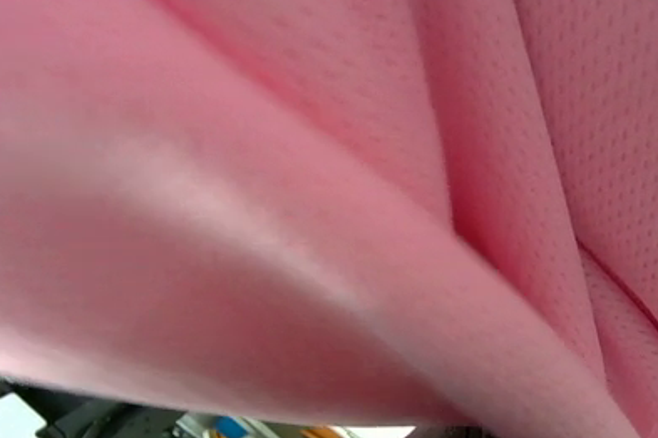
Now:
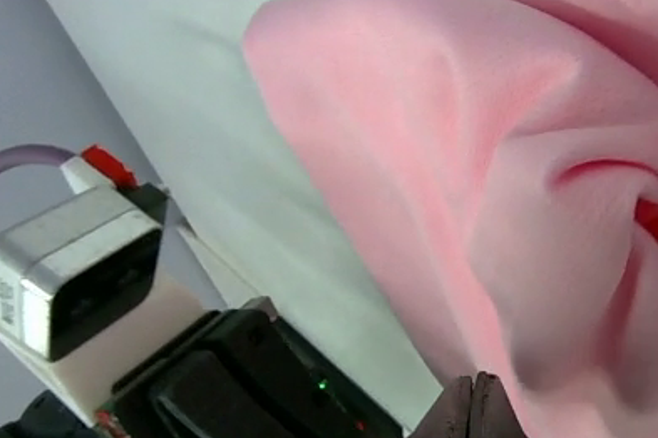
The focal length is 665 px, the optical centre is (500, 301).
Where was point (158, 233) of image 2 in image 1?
out of view
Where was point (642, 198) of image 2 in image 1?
moved
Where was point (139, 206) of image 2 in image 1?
out of view
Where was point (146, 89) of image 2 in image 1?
out of view
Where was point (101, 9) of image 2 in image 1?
out of view
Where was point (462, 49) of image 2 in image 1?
out of view
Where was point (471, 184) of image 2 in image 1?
out of view
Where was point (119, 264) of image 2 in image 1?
out of view
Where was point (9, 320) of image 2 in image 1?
out of view
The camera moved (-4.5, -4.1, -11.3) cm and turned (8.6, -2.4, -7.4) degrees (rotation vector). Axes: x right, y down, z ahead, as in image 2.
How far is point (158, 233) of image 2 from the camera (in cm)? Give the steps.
In image 1: out of view, so can't triangulate
Depth by eye ≈ 20.8 cm
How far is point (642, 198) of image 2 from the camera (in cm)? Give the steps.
In image 1: it moved, so can't triangulate
Depth by eye ≈ 11.2 cm
